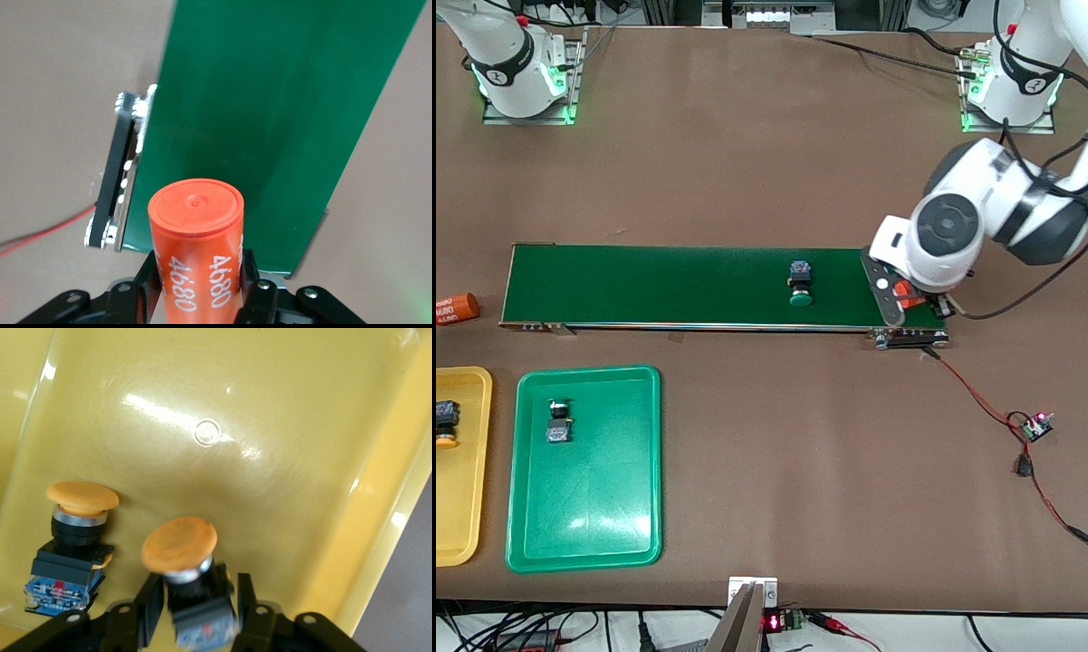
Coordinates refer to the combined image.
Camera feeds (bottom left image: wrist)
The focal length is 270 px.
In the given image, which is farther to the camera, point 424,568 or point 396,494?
point 424,568

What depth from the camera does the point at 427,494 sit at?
19.0cm

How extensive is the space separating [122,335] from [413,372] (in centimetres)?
18.5

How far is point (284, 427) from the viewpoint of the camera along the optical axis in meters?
0.177

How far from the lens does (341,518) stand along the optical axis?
0.185 metres

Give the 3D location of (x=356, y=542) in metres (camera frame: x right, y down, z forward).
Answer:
(0.095, 0.035, 0.179)

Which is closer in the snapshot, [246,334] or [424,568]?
[246,334]

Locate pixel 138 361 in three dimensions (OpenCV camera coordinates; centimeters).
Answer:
(-4.8, -7.9, 16.6)

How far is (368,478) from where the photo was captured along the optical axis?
0.589ft

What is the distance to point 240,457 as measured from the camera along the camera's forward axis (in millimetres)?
178

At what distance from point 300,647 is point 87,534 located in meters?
0.123

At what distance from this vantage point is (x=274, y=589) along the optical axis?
0.193 m

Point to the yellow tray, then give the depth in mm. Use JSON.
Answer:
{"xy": [273, 406], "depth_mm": 174}

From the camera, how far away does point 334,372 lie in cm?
17.3

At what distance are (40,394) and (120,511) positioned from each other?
0.285ft

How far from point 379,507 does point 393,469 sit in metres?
0.026

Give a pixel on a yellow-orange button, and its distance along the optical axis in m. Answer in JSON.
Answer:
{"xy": [181, 544], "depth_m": 0.138}

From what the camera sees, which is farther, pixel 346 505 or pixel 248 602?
pixel 346 505

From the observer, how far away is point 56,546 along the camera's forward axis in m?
0.157
